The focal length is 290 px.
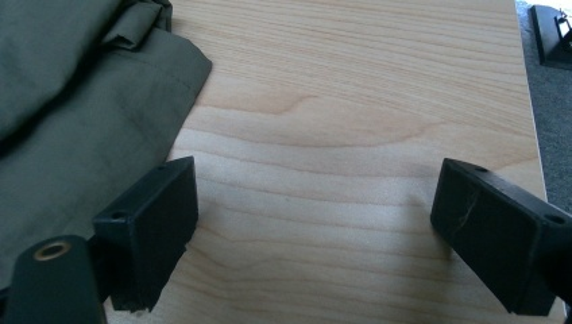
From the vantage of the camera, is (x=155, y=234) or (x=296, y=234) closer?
(x=155, y=234)

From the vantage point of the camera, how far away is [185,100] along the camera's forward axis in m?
0.121

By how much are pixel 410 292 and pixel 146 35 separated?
138 mm

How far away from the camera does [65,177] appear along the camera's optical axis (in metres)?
0.092

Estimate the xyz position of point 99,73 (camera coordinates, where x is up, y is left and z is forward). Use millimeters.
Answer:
(33, 71, 111)

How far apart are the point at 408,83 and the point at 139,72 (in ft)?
0.367

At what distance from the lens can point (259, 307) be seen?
0.292 feet

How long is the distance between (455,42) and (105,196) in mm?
162

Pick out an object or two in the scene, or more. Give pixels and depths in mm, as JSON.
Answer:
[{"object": "cloth", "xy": [73, 114], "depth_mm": 101}]

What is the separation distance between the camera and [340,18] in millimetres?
149

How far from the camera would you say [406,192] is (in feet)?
0.346

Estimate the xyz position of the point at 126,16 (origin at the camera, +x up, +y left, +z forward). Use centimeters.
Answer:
(5.7, 6.3, 11.5)

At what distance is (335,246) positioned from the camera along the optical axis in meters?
0.097

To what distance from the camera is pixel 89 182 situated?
0.306 feet

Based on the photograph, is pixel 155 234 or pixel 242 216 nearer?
pixel 155 234

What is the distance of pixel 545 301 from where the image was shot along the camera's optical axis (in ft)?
0.202

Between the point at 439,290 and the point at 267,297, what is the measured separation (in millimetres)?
53
